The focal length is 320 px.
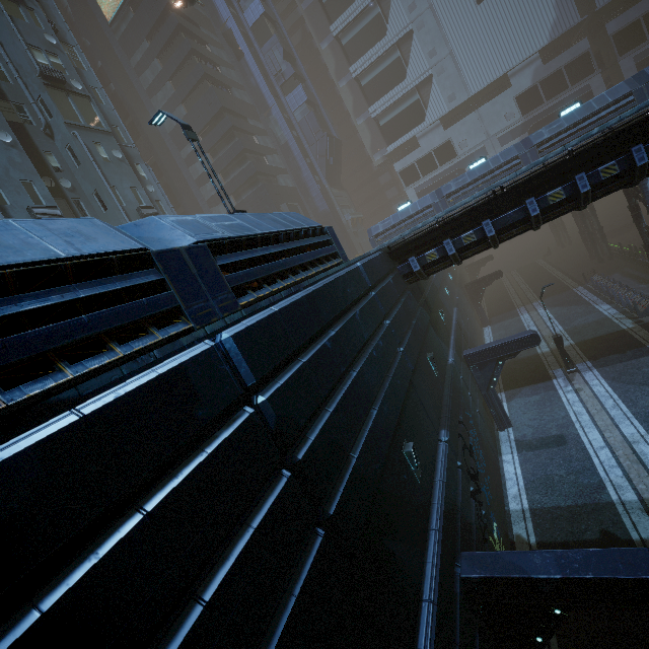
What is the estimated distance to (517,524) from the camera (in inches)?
502

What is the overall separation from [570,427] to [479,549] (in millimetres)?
10842

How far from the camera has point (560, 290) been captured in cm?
3294

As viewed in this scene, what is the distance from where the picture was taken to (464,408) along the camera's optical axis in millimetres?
13367

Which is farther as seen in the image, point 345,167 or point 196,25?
point 345,167

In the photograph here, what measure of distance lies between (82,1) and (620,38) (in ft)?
201

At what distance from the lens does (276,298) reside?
602cm

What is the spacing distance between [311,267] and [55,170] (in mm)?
20800

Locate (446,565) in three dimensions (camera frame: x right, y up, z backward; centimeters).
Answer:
(254, -500, -674)

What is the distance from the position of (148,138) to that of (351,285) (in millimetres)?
43385

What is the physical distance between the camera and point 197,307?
4.43 metres

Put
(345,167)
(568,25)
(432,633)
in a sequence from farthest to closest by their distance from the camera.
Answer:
(345,167)
(568,25)
(432,633)

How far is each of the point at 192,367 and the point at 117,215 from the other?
2100 centimetres

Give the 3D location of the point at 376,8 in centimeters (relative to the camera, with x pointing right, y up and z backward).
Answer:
(695, 4204, -4319)

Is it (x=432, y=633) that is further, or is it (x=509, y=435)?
(x=509, y=435)

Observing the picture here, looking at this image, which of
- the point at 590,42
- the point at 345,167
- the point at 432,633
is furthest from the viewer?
the point at 345,167

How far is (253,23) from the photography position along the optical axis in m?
44.3

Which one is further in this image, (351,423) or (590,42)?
(590,42)

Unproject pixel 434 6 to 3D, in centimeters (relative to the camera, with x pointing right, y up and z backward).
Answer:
(1372, 3965, -4047)

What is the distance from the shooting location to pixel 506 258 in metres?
60.6

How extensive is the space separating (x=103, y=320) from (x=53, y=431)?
134 cm

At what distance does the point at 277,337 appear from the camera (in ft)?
16.1

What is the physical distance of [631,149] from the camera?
8.98 m
